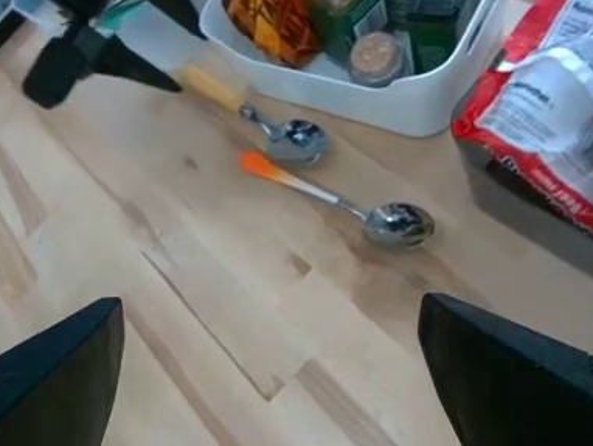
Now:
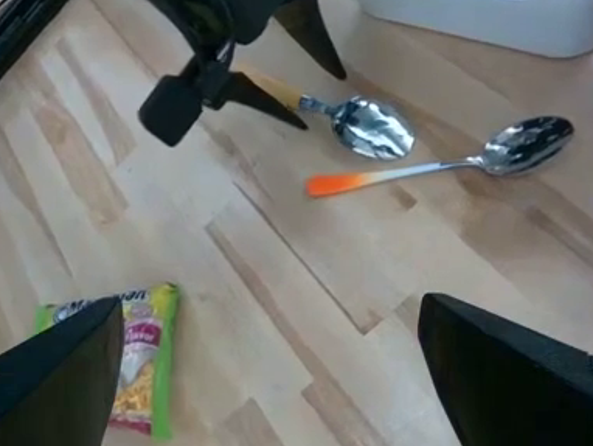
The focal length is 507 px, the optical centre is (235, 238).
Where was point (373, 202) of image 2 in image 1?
[272, 271]
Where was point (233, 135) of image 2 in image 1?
[142, 207]
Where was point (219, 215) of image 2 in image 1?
[129, 285]
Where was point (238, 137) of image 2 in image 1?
[147, 209]
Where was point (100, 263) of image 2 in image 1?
[9, 338]
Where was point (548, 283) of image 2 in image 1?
hidden
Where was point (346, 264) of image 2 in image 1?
[250, 331]
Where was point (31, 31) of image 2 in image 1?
out of view
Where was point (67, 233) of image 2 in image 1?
out of view
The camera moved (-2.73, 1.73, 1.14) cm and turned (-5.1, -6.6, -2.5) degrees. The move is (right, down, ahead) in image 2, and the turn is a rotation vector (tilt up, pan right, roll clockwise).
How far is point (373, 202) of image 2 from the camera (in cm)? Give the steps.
Match in image 1: (272, 271)
Lens distortion: small
With the camera's turn undone = (272, 271) rotated by (5.1, 6.6, 2.5) degrees = (331, 229)
Shift in x = 331 - 373 = -42 px
Pixels from centre = 331 - 235 = 96 px
Depth = (focal length · move right - pixels from centre · move ahead) / shift = (507 · (-2.73) - 96 · 1.14) / (-42) = (-1384.11 - 109.44) / (-42) = -1493.55 / (-42) = 35.6 cm
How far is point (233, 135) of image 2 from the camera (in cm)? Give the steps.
Match in image 1: (142, 207)
Lens distortion: small
With the camera's turn undone = (142, 207) rotated by (5.1, 6.6, 2.5) degrees = (203, 159)
Shift in x = 203 - 233 = -30 px
Pixels from centre = 203 - 235 = -32 px
Depth = (focal length · move right - pixels from centre · move ahead) / shift = (507 · (-2.73) - (-32) · 1.14) / (-30) = (-1384.11 - (-36.48)) / (-30) = -1347.63 / (-30) = 44.9 cm
